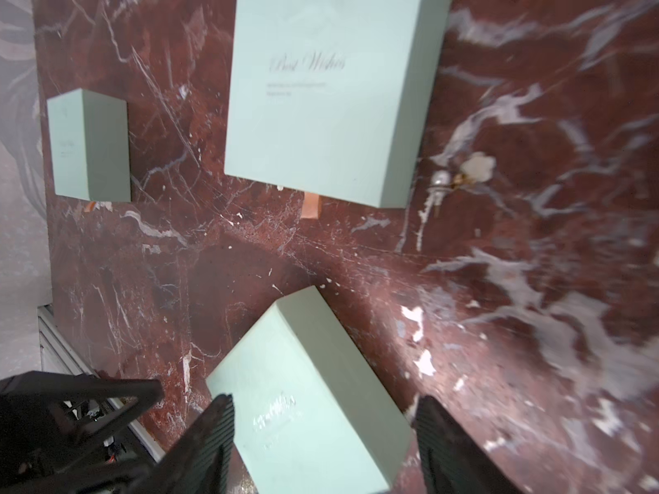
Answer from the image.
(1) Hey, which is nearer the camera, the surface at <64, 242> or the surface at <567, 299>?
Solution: The surface at <567, 299>
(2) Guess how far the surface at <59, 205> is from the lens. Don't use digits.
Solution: Forty centimetres
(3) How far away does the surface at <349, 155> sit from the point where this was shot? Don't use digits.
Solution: Eleven centimetres
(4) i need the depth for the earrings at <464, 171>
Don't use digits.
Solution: Twelve centimetres
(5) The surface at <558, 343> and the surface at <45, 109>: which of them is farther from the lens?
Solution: The surface at <45, 109>
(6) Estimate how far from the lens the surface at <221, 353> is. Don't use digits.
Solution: Twenty-three centimetres
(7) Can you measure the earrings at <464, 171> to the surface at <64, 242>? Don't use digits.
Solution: Fifty-three centimetres
